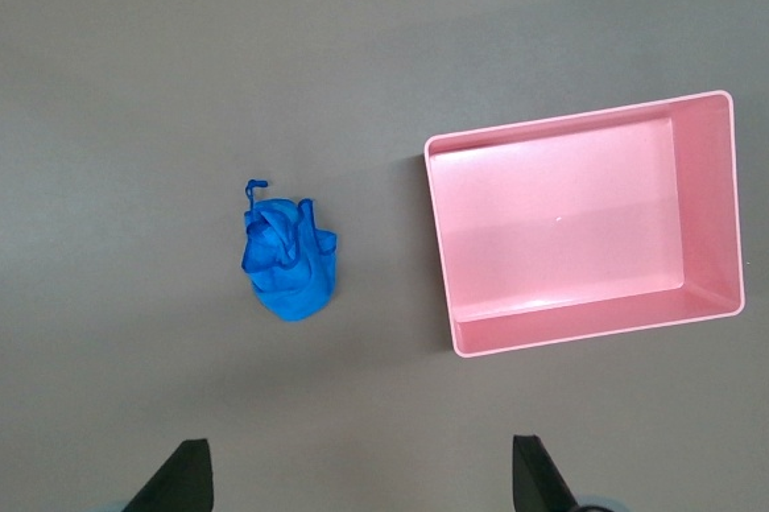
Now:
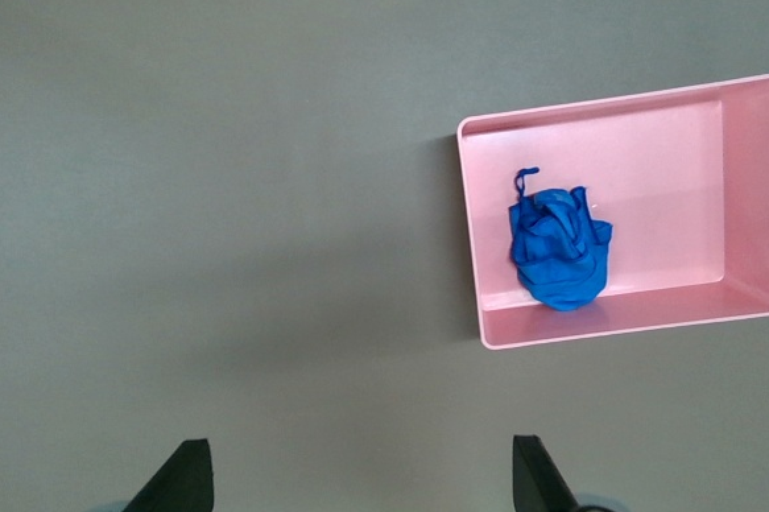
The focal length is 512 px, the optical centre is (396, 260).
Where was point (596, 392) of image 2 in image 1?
[569, 399]
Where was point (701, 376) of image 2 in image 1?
[667, 380]
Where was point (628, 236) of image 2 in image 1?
[591, 247]
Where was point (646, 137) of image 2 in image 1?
[604, 153]
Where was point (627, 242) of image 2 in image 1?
[590, 252]
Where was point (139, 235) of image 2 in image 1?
[119, 258]
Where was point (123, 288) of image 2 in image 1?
[103, 310]
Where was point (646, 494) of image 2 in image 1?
[622, 498]
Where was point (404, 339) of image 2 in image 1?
[381, 353]
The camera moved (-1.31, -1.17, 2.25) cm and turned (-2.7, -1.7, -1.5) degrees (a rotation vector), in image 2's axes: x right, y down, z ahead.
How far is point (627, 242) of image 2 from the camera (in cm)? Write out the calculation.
In image 1: (590, 252)
Lens distortion: small
Corrected for the turn = (590, 252) rotated by (2.7, 1.7, 1.5) degrees = (608, 233)
Parallax in x = 608 - 627 = -19 px
Pixels from centre = 608 - 396 = 212 px
Depth = (focal length · move right - pixels from centre · move ahead) / parallax = (512 · (-1.31) - 212 · 2.25) / (-19) = (-670.72 - 477) / (-19) = -1147.72 / (-19) = 60.4 cm
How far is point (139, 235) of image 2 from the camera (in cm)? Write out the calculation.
In image 1: (119, 258)
Lens distortion: small
Corrected for the turn = (119, 258) rotated by (2.7, 1.7, 1.5) degrees = (138, 227)
Parallax in y = 227 - 235 = -8 px, too small to triangulate
Depth by eye ≈ 62.9 cm
